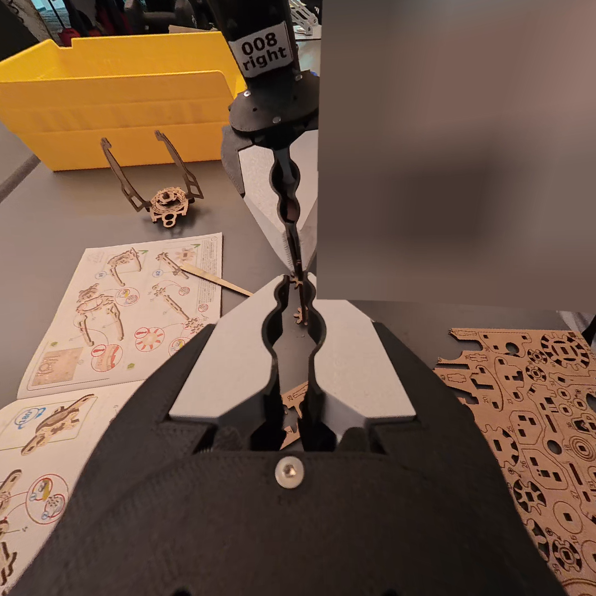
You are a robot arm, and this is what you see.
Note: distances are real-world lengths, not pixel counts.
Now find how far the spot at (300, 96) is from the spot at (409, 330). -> 20 centimetres
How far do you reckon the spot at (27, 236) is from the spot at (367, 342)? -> 39 centimetres
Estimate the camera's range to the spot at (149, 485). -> 5 centimetres
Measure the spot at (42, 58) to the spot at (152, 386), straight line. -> 58 centimetres
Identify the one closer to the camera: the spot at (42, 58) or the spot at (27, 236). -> The spot at (27, 236)
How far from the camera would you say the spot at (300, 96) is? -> 18 centimetres
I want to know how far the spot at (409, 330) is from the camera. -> 21 centimetres
